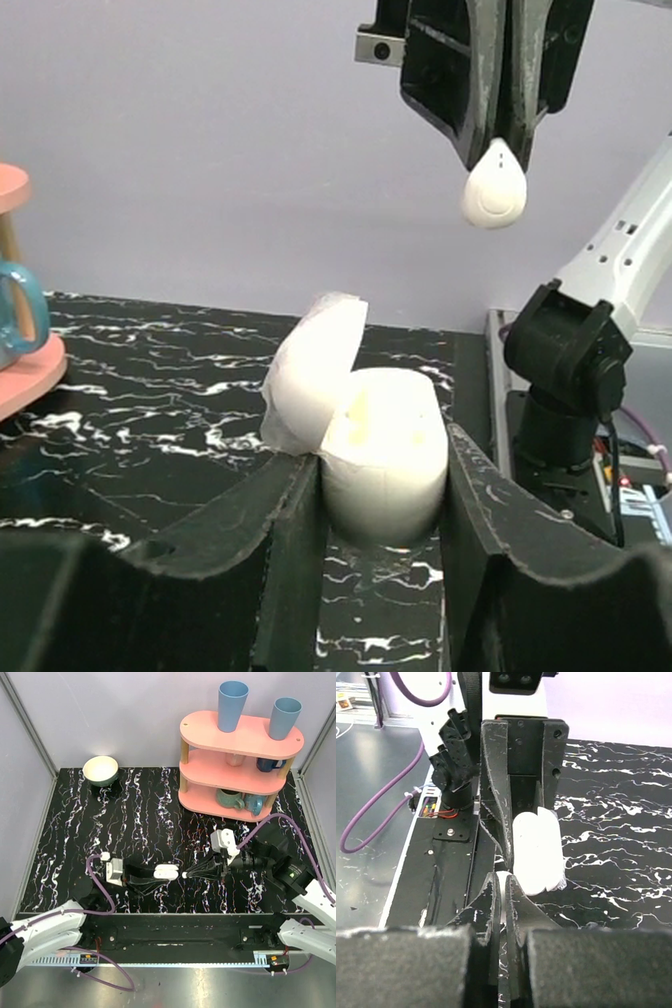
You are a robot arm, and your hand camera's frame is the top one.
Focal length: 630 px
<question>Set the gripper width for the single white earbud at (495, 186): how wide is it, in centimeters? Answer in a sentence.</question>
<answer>The estimated width of the single white earbud at (495, 186) is 1.5 centimeters.</answer>
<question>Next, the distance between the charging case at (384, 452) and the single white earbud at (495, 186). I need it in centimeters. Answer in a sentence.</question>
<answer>Measured point to point, the charging case at (384, 452) and the single white earbud at (495, 186) are 8.0 centimeters apart.</answer>
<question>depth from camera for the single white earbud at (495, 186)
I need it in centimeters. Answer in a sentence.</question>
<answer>Along the camera's viewing axis, the single white earbud at (495, 186) is 15.5 centimeters out.</answer>
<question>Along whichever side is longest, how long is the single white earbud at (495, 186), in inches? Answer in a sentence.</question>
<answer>Taking its longest dimension, the single white earbud at (495, 186) measures about 0.9 inches.</answer>
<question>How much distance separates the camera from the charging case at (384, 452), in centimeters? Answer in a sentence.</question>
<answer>The distance from the camera to the charging case at (384, 452) is 10.9 centimeters.</answer>
